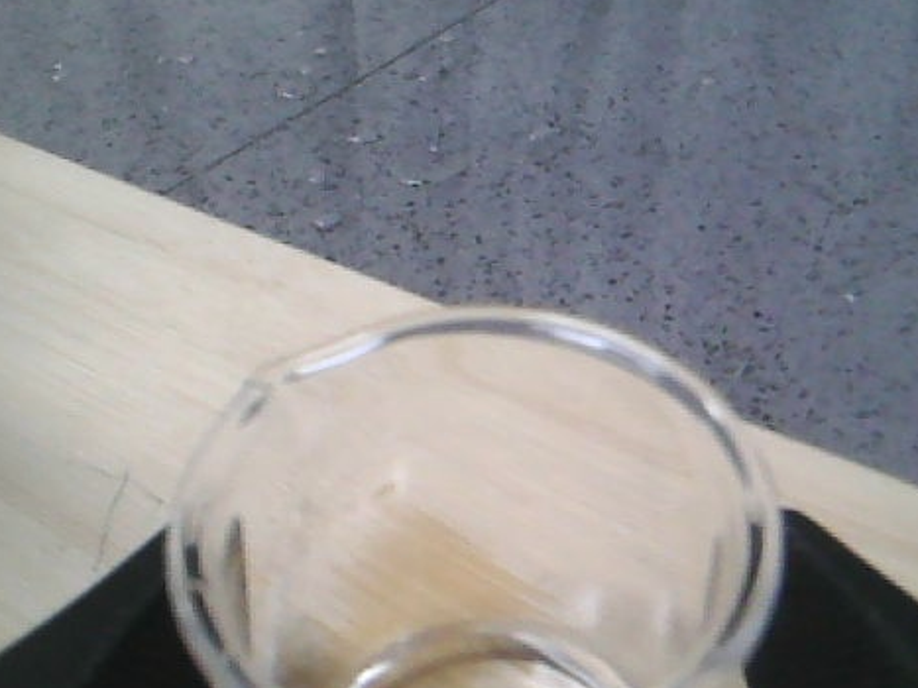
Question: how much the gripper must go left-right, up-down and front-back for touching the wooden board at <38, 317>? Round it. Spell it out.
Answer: Nine centimetres left, then zero centimetres up, then eight centimetres forward

